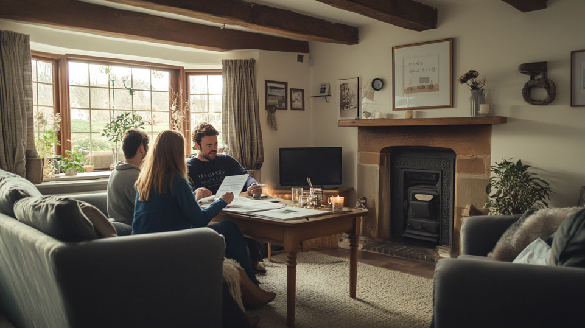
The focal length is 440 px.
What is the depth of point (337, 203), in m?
2.893
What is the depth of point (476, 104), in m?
3.939
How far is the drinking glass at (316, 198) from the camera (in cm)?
308.2
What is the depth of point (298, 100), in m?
5.469
